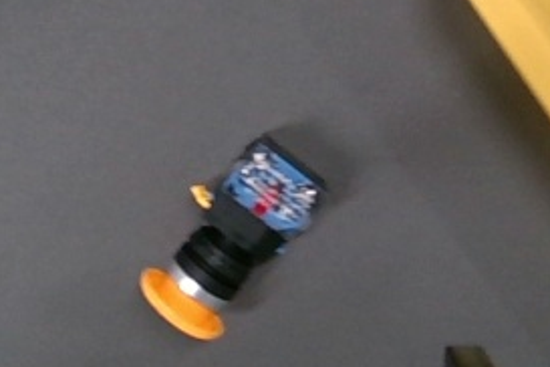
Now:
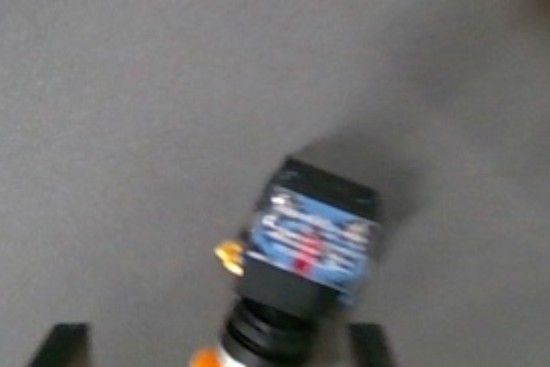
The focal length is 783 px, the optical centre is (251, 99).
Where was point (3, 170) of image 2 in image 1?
[4, 101]
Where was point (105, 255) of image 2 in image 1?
[75, 185]
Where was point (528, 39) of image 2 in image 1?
[432, 60]
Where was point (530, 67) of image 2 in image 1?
[431, 82]
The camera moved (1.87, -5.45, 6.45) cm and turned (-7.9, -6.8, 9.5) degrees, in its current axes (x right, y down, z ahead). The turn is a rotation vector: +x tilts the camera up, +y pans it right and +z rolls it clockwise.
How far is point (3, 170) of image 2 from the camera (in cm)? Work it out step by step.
Match in image 1: (4, 101)
Lens distortion: small
Corrected for the turn = (4, 101) rotated by (7.9, 6.8, -9.5) degrees = (96, 27)
Disparity in y = 27 - 170 = -143 px
Pixels from centre = 27 - 99 = -72 px
Depth = (focal length * move down - pixels from centre * move ahead) / disparity = (783 * (-5.45) - (-72) * 6.45) / (-143) = (-4267.35 - (-464.4)) / (-143) = -3802.95 / (-143) = 26.6 cm
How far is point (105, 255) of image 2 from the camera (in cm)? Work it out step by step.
Match in image 1: (75, 185)
Lens distortion: small
Corrected for the turn = (75, 185) rotated by (7.9, 6.8, -9.5) degrees = (178, 96)
Disparity in y = 96 - 255 = -159 px
Pixels from centre = 96 - 99 = -3 px
Depth = (focal length * move down - pixels from centre * move ahead) / disparity = (783 * (-5.45) - (-3) * 6.45) / (-159) = (-4267.35 - (-19.35)) / (-159) = -4248 / (-159) = 26.7 cm
